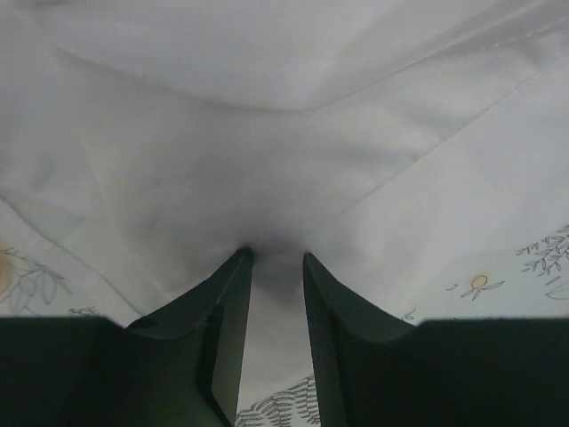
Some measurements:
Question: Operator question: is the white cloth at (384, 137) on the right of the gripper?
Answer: yes

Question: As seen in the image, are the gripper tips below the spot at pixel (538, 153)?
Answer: yes

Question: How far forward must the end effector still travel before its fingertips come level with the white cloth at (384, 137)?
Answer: 2.9 centimeters

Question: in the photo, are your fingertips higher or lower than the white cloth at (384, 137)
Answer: lower

